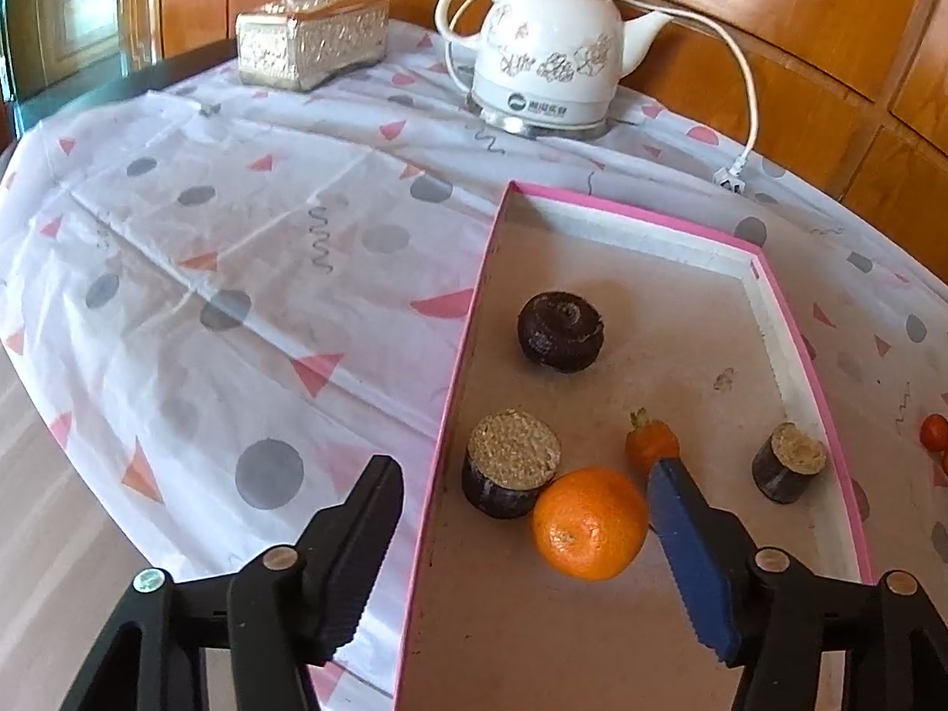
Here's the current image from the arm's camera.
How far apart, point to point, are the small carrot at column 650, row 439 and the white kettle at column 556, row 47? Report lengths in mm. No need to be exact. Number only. 356
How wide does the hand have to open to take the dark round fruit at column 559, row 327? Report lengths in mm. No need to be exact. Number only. 42
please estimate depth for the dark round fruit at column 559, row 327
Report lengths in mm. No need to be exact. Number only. 224
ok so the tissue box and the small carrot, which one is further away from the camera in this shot tissue box
